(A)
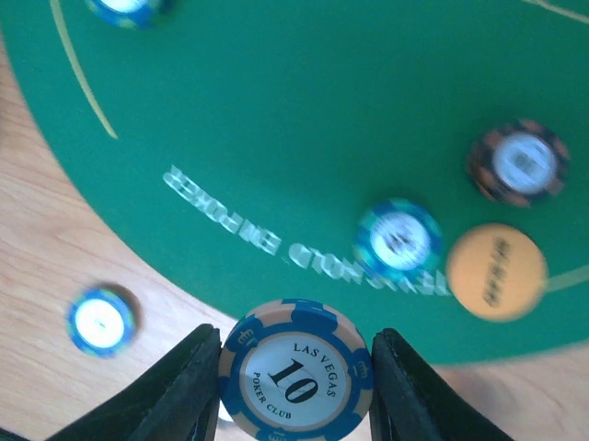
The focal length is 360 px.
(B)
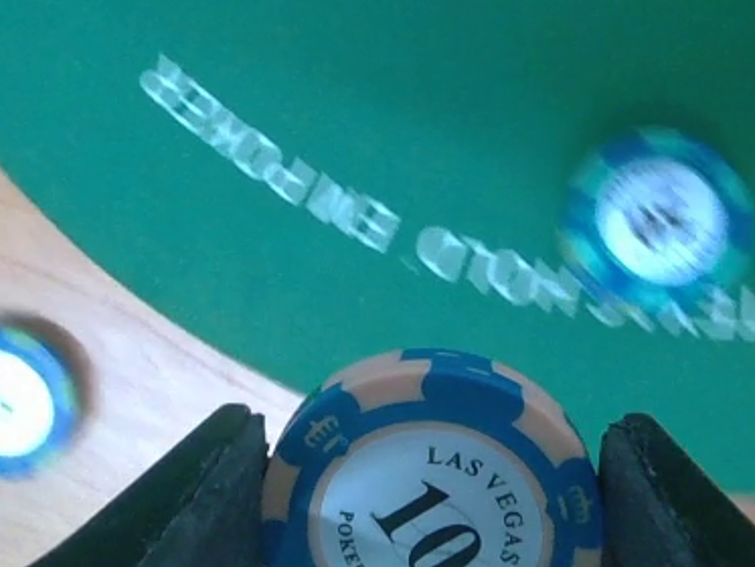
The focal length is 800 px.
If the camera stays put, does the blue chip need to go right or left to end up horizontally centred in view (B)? Left.
